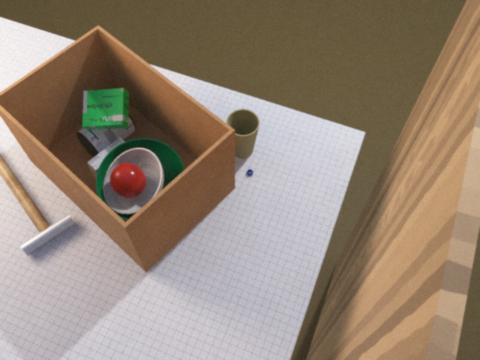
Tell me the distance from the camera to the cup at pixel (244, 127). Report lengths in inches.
44.2 in
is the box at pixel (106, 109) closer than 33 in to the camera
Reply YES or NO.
NO
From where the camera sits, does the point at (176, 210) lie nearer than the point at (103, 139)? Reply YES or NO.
YES
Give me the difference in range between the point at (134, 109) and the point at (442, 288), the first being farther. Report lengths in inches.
31.7 in
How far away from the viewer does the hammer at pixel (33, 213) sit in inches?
41.1 in
